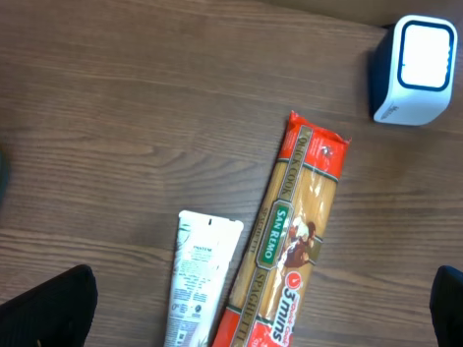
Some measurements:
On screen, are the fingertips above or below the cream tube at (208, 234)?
Below
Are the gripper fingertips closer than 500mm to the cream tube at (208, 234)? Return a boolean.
True
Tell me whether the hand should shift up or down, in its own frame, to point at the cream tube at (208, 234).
Down
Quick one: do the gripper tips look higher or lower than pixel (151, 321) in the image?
Higher
